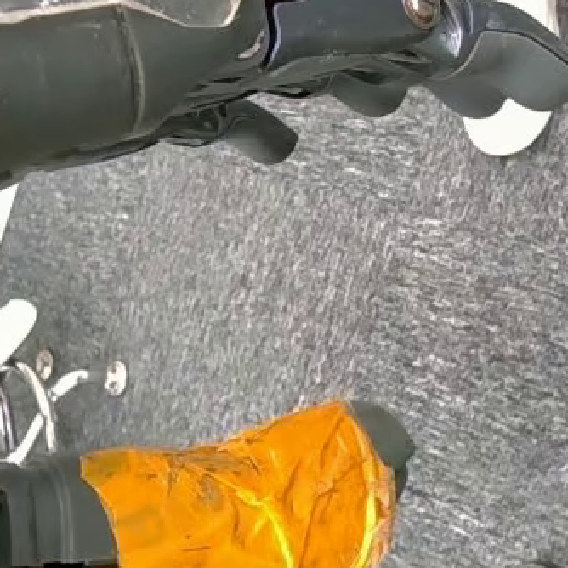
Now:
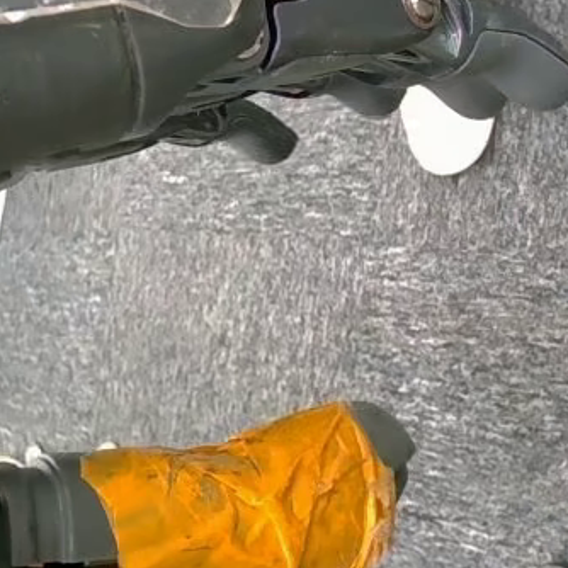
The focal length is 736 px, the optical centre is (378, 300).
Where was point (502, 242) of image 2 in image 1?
[541, 234]
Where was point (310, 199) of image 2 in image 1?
[352, 154]
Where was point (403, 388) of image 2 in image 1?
[417, 362]
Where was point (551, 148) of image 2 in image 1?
out of view
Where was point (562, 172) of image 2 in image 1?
out of view
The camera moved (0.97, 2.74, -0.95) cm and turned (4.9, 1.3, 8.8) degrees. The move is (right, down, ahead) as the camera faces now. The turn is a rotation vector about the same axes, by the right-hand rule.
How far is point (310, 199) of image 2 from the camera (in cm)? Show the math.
In image 1: (352, 154)
Lens distortion: small
Without the rotation = (352, 154) rotated by (-4.9, -1.3, -8.8) degrees = (319, 225)
Parallax in y = 225 - 199 = 26 px
Pixels from centre = 225 - 300 = -75 px
Depth = (focal length * move down - pixels from centre * move ahead) / parallax = (736 * 2.74 - (-75) * (-0.95)) / 26 = (2016.64 - 71.25) / 26 = 1945.39 / 26 = 74.8 cm
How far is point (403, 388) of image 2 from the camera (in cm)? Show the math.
In image 1: (417, 362)
Lens distortion: small
Without the rotation = (417, 362) rotated by (-4.9, -1.3, -8.8) degrees = (415, 420)
Parallax in y = 420 - 388 = 32 px
Pixels from centre = 420 - 300 = 120 px
Depth = (focal length * move down - pixels from centre * move ahead) / parallax = (736 * 2.74 - 120 * (-0.95)) / 32 = (2016.64 - (-114)) / 32 = 2130.64 / 32 = 66.6 cm
